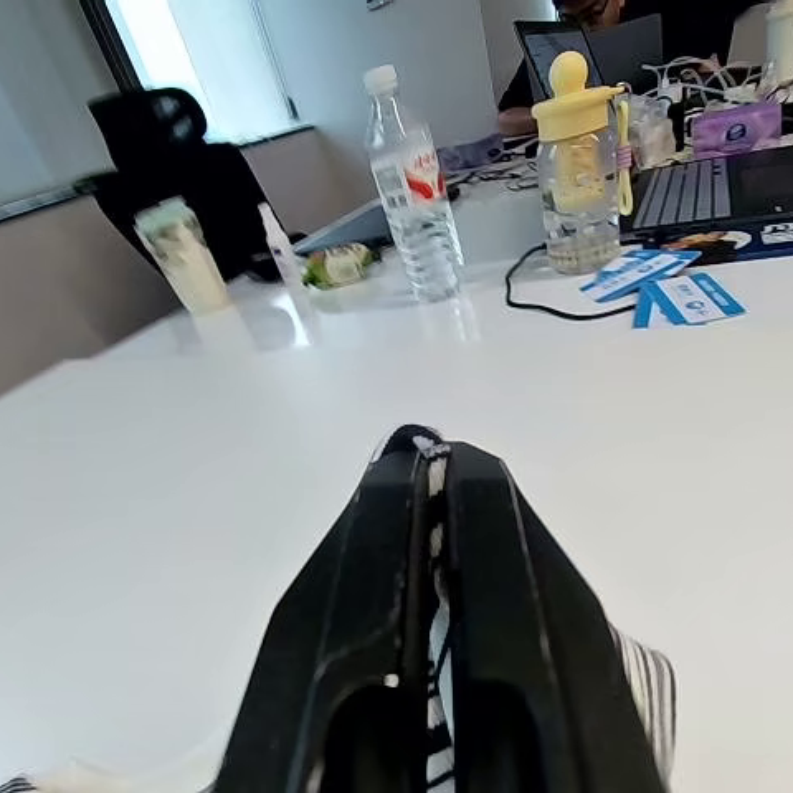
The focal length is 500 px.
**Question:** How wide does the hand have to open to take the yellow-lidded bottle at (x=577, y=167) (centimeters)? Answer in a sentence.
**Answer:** A grasp on the yellow-lidded bottle at (x=577, y=167) requires a jaw opening of about 8.1 centimeters.

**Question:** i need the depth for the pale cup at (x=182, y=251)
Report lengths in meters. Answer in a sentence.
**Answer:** From the lens, the pale cup at (x=182, y=251) is about 0.789 meters away.

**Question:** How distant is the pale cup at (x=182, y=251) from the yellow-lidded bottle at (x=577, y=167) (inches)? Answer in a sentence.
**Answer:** distance from the yellow-lidded bottle at (x=577, y=167) to the pale cup at (x=182, y=251) is roughly 24.1 inches

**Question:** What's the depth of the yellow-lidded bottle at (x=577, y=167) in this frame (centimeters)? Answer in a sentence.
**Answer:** The yellow-lidded bottle at (x=577, y=167) lies at roughly 51.3 centimeters from the camera.

